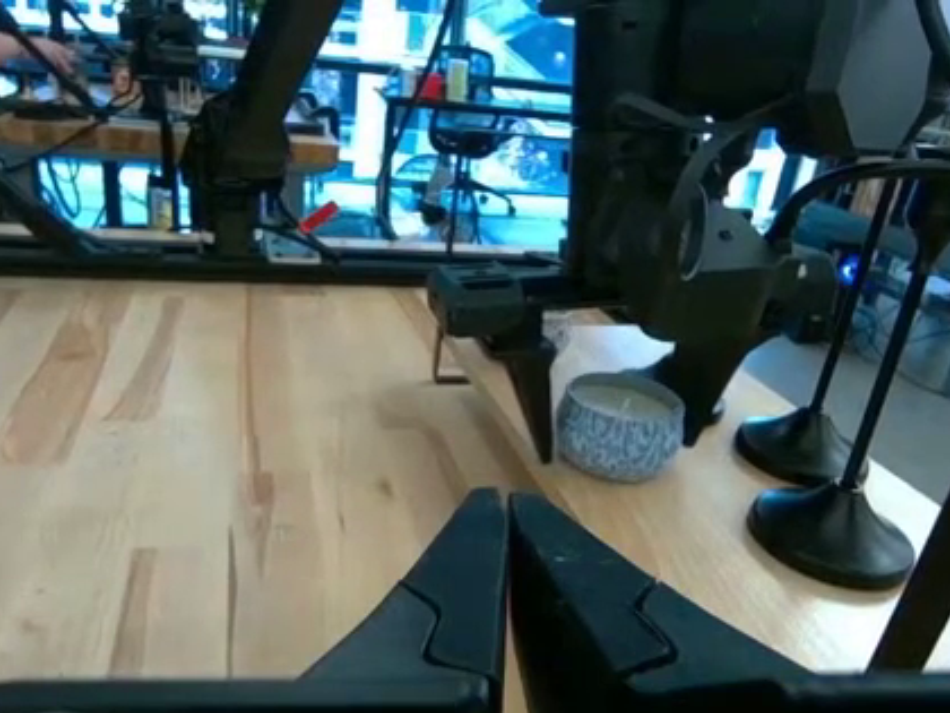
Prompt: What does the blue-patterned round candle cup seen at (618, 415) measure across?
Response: 2.3 inches.

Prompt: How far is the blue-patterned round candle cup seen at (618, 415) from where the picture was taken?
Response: 13.3 inches.

